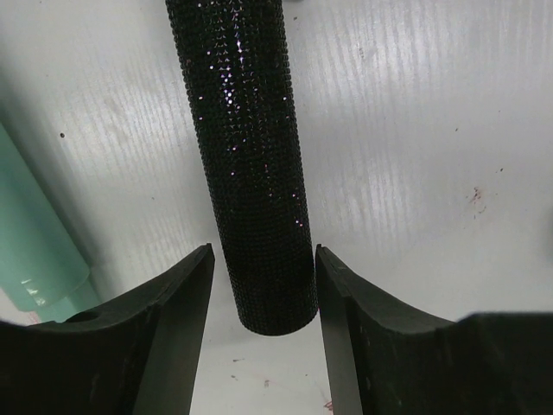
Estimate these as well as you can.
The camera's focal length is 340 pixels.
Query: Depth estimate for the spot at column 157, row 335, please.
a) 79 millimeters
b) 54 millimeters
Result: a) 79 millimeters
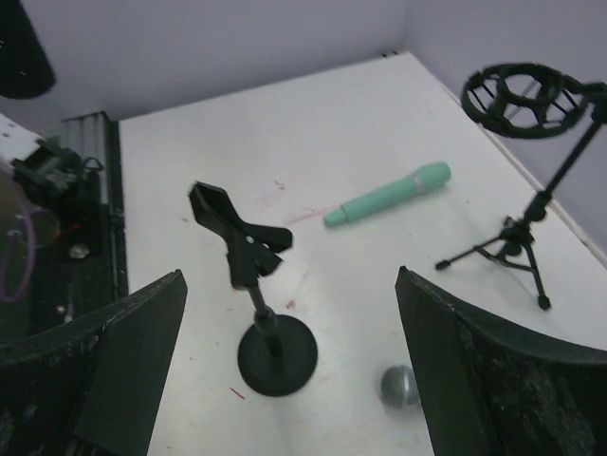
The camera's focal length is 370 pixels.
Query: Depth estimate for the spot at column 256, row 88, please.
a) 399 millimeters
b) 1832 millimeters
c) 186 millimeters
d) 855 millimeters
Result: d) 855 millimeters
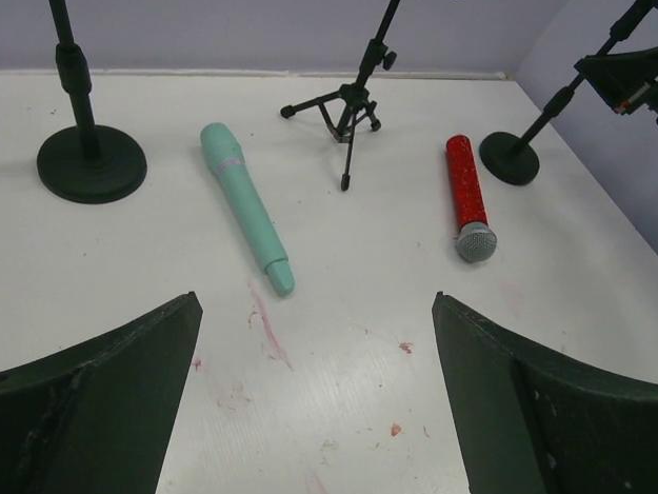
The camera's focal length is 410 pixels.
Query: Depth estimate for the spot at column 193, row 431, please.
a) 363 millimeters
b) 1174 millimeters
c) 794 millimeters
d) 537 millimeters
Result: a) 363 millimeters
